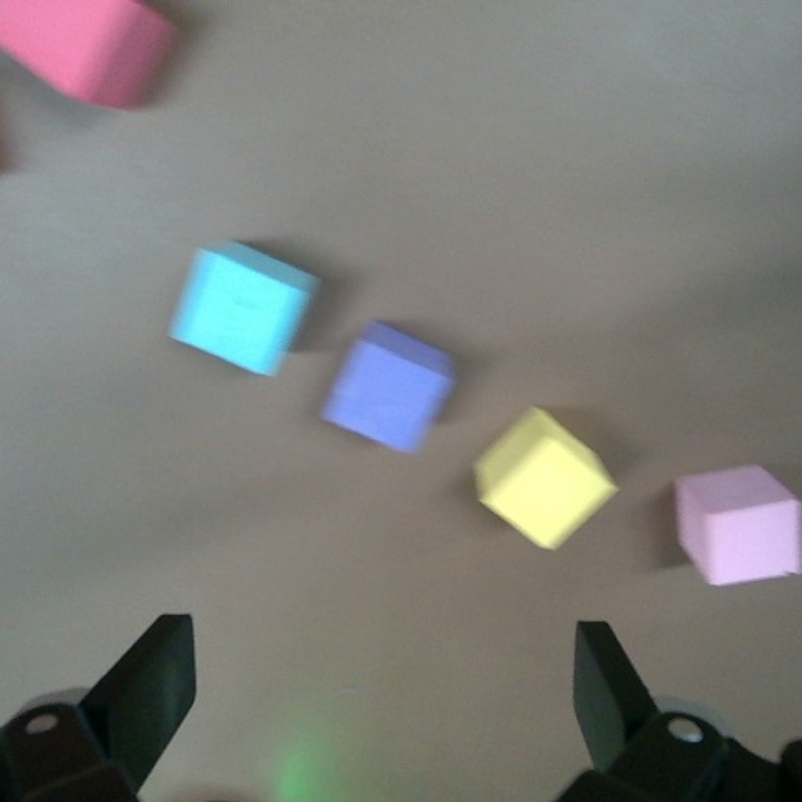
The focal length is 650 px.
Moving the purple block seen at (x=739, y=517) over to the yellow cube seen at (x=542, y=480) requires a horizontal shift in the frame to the left.
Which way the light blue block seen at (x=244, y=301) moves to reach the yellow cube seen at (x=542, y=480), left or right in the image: right.
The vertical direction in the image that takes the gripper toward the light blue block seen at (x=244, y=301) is up.
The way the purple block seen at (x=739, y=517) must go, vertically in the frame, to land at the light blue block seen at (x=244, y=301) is up.
